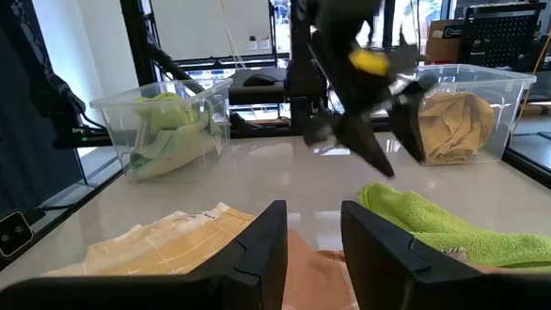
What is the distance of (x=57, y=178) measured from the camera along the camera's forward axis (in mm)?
2389

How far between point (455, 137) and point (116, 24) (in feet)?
11.978

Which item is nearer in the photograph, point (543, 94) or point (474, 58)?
point (474, 58)

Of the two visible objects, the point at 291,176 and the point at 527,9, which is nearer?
the point at 291,176

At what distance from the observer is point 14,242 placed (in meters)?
0.376

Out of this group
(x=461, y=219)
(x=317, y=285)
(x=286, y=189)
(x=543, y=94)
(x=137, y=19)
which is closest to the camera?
(x=317, y=285)

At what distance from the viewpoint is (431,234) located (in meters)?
0.312

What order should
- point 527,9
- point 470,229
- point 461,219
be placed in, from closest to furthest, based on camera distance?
1. point 470,229
2. point 461,219
3. point 527,9

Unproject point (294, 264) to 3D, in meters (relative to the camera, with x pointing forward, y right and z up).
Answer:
(0.314, 0.020, -0.114)

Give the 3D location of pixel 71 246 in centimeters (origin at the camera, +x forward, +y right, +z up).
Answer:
(38.9, -25.5, -11.5)

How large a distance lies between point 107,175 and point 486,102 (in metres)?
0.682

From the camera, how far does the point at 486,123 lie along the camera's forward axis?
49.4 centimetres

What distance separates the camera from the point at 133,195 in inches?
20.18

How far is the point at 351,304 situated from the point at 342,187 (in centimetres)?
24.1

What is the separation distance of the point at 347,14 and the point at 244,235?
0.283 metres

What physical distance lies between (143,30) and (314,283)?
636 millimetres

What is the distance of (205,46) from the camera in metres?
3.388

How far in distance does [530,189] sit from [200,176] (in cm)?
53.1

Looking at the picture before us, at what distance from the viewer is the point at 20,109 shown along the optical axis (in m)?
2.137

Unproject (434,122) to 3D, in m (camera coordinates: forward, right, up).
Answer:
(0.510, 0.272, 0.055)

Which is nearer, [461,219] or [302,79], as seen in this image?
[461,219]

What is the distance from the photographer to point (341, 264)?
315 mm

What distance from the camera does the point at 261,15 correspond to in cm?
316.8
